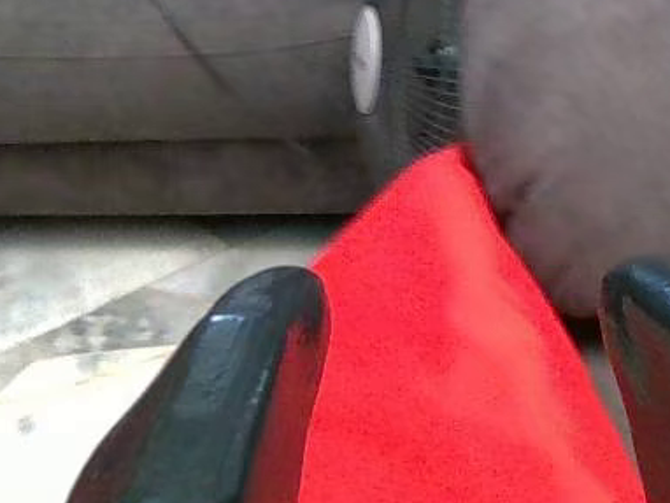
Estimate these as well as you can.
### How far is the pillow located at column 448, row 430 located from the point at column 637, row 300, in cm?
14.4 cm

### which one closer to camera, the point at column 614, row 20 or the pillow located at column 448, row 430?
The pillow located at column 448, row 430

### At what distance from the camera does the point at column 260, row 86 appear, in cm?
87.9 cm

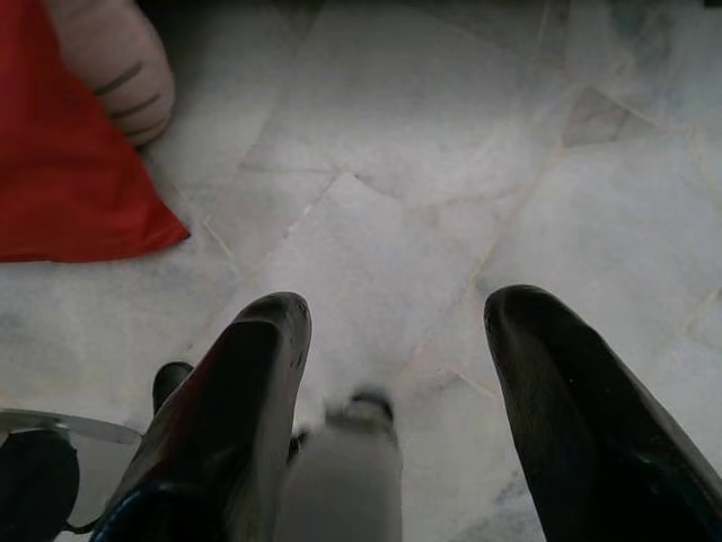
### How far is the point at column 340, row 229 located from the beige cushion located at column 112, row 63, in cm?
34.5 cm

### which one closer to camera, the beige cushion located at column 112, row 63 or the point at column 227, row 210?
The beige cushion located at column 112, row 63

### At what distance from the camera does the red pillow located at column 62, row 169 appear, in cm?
50.0 cm

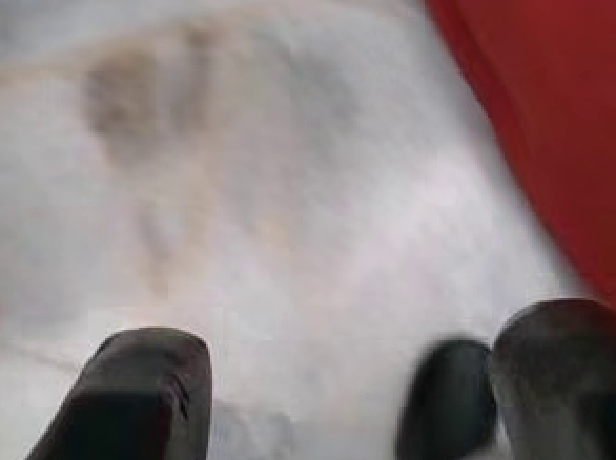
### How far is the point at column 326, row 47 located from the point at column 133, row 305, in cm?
24.5 cm

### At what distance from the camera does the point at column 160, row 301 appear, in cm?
63.6 cm

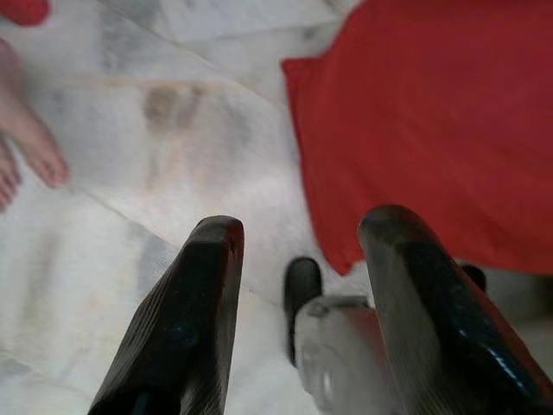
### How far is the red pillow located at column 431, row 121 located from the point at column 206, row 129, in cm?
40.3 cm

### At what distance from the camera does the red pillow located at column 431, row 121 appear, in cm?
36.4 cm

